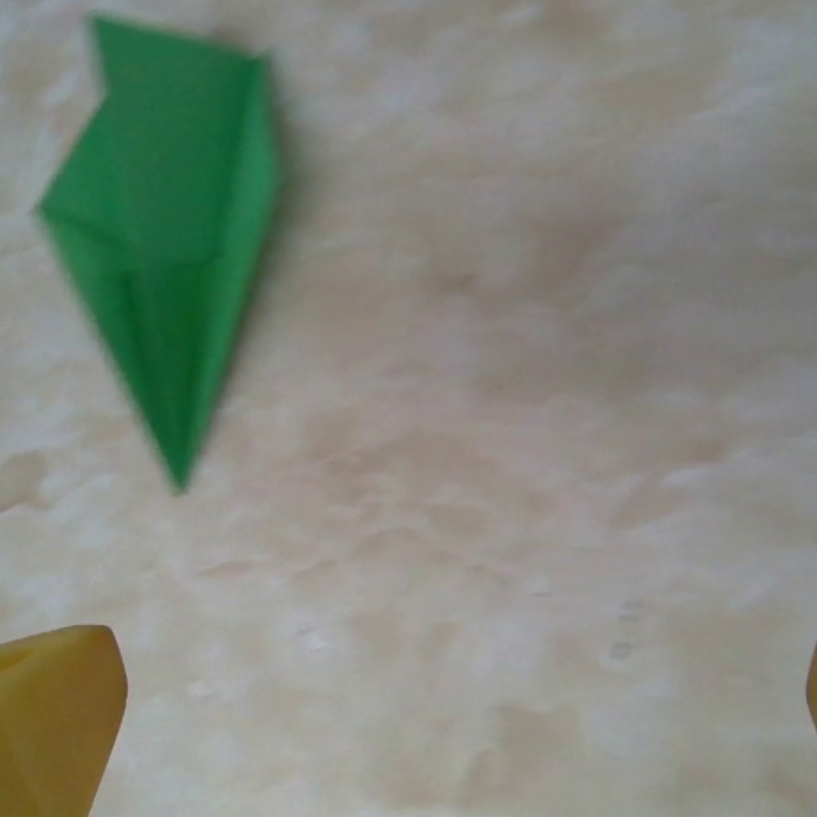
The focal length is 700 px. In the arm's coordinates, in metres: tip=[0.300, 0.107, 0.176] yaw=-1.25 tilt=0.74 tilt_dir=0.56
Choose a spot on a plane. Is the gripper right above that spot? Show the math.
Plane: at (171, 231)
Where the gripper would land: (564, 613)
Error right in the picture ≈ -0.155 m
Error up in the picture ≈ 0.154 m
Picture right, in the arm's axes = (cos(yaw), sin(yaw)) = (cos(-1.25), sin(-1.25)) = (0.315, -0.949)
Picture up, in the arm's axes = (-sin(yaw), cos(yaw)) = (0.949, 0.315)
Move = error right * picture right + error up * picture up = -0.155 * (0.315, -0.949) + 0.154 * (0.949, 0.315) = (0.097, 0.196) m
New position = tip + move = (0.300, 0.107) + (0.097, 0.196) = (0.397, 0.303) m
Distance to move = sqrt(0.097^2 + 0.196^2) = 0.219 m
Lined up (within 0.02 m)? 0.219 >= 0.02, so no
